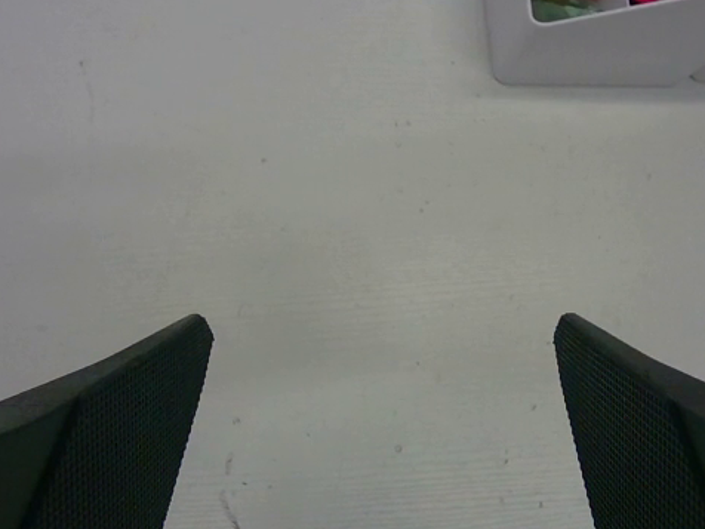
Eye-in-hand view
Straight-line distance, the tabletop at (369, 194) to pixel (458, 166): 6.1 cm.
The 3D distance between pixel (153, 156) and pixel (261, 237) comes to 8.1 cm.
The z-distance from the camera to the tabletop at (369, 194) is 36.0 cm.
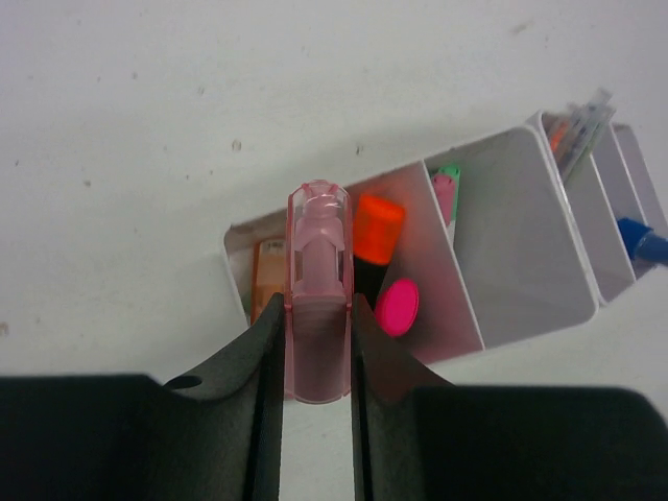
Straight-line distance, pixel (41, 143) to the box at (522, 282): 30.0 cm.
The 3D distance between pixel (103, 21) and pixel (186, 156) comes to 10.9 cm.
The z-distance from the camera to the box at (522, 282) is 20.9 cm.
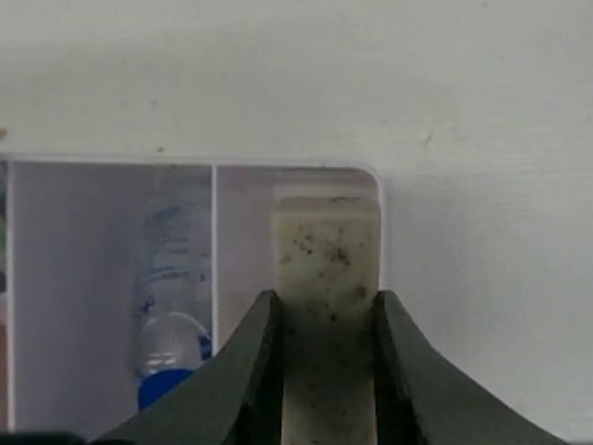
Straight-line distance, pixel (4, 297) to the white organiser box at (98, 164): 5.1 cm.
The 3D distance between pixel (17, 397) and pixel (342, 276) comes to 10.7 cm.
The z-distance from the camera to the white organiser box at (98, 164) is 20.6 cm.
